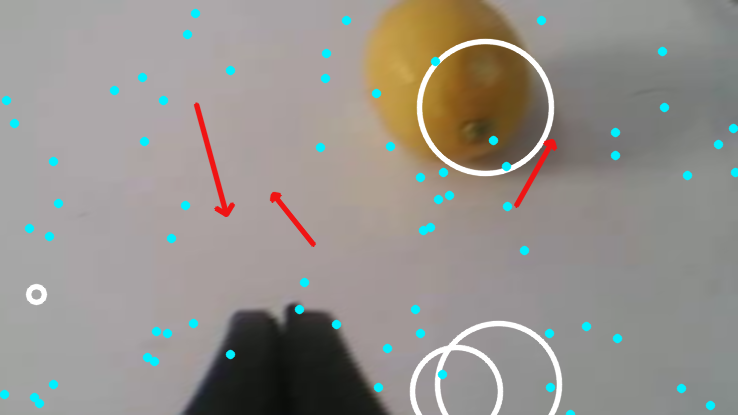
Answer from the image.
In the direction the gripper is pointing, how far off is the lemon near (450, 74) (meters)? 0.170
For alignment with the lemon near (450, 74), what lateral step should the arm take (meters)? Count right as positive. 0.055
